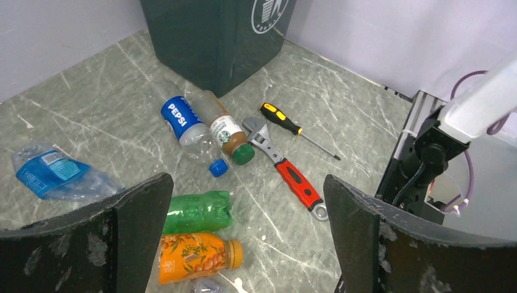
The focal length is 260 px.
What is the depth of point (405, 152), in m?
0.568
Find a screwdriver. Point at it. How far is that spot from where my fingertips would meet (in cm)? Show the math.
Where the fingertips would meet: pixel (247, 179), depth ≈ 14.9 cm
Screwdriver: pixel (270, 110), depth ≈ 55.7 cm
Forward = object depth - fingertip depth = 55.7 - 14.9 = 40.8 cm
Right of the fingertips ≈ 3.3 cm
Down from the fingertips ≈ -9.8 cm
Distance = sqrt(forward^2 + right^2 + down^2) = sqrt(40.8^2 + 3.3^2 + (-9.8)^2) = 42.1 cm
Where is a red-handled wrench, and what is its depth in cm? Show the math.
Position in the image: (253, 123)
Opposite edges: (247, 118), (322, 220)
Size in pixels = sqrt((322 - 247)^2 + (220 - 118)^2) = 127 px
Actual size ≈ 25.1 cm
Depth = focal length * actual size / size in pixels = 260 * 25.1 / 127 = 51.4 cm
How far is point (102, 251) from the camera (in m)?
0.083
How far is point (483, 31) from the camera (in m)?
0.547
